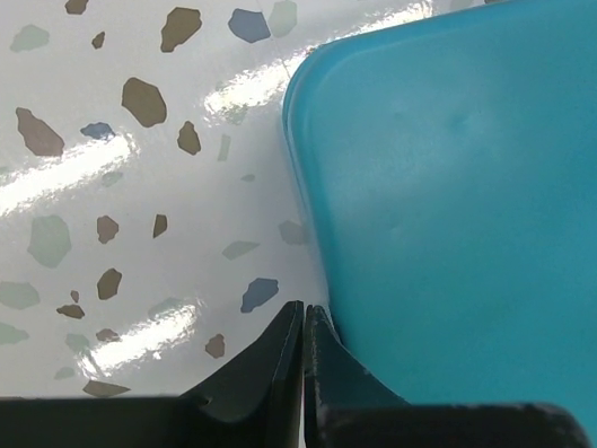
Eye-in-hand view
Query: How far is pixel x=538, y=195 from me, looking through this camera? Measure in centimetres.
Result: Approximately 12.5 centimetres.
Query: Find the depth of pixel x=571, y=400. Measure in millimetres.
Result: It's roughly 142 millimetres from the lens.
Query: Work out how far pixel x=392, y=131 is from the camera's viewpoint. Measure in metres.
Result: Depth: 0.116 metres.
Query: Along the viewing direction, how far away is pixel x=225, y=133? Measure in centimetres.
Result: That's 17.7 centimetres.
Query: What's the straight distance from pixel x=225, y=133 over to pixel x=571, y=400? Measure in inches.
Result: I get 6.3 inches.
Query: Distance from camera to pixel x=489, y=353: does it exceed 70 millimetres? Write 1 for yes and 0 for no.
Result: 1
